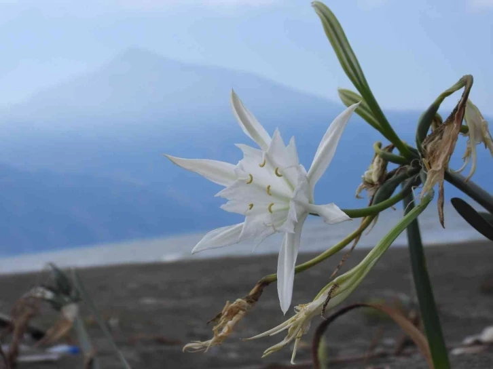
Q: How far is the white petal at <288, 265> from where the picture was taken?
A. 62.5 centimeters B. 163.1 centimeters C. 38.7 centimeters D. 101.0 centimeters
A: C.
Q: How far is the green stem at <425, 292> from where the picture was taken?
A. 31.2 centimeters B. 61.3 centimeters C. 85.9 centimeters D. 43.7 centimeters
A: D.
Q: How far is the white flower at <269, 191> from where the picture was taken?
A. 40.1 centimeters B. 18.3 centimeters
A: A.
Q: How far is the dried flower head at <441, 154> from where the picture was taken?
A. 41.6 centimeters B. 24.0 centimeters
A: A.
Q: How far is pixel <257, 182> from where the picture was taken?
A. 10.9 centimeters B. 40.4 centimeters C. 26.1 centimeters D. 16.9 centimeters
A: B.
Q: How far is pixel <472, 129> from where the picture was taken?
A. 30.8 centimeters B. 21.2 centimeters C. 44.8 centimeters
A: C.
